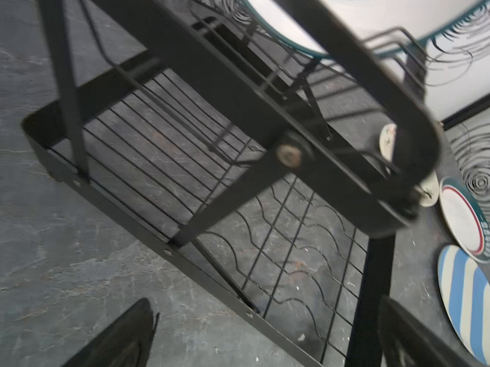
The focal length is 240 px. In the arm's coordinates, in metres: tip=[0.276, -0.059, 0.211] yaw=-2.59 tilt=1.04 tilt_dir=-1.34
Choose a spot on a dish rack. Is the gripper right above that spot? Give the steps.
Dish rack: at (150, 139)
Where the gripper would land: (172, 311)
Offset right in the image ~ -0.058 m
Offset up in the image ~ 0.181 m
Image right, in the arm's axes = (cos(yaw), sin(yaw)) = (cos(-2.59), sin(-2.59)) = (-0.852, -0.524)
Image up, in the arm's axes = (-sin(yaw), cos(yaw)) = (0.524, -0.852)
Move = offset right * image right + offset up * image up = -0.058 * (-0.852, -0.524) + 0.181 * (0.524, -0.852) = (0.144, -0.124) m
Goal = tip + move = (0.276, -0.059) + (0.144, -0.124) = (0.420, -0.183) m
Distance to move = sqrt(0.144**2 + (-0.124)**2) = 0.190 m
Lined up (within 0.02 m)? 0.190 >= 0.02, so no
